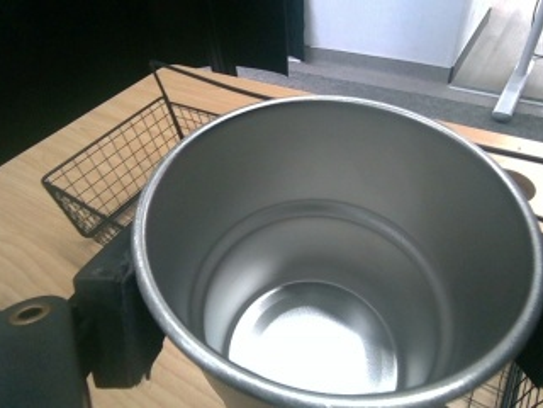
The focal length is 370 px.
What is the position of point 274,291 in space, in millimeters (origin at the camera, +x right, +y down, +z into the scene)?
(1, 30, 129)

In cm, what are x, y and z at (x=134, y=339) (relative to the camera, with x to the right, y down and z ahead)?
(-2.5, 2.5, 7.0)

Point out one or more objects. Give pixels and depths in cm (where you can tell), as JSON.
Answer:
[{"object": "wire basket", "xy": [112, 182]}, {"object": "empty steel cup", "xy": [338, 255], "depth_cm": 12.5}]

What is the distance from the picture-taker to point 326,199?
0.12m

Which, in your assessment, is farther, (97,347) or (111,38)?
(111,38)

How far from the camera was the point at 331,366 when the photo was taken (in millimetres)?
108

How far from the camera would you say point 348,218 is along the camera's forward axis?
0.12 m

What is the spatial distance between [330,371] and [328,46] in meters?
2.15

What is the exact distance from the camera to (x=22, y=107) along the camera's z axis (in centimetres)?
101.1

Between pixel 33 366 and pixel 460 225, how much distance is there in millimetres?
89

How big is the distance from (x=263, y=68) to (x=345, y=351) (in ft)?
5.07

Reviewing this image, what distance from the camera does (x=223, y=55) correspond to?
1.54m

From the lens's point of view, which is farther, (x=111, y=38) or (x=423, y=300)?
(x=111, y=38)

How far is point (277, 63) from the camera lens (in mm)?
1504

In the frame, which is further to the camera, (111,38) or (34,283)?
(111,38)

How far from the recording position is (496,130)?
1.43m

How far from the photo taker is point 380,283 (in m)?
0.12

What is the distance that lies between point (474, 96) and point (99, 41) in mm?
1511
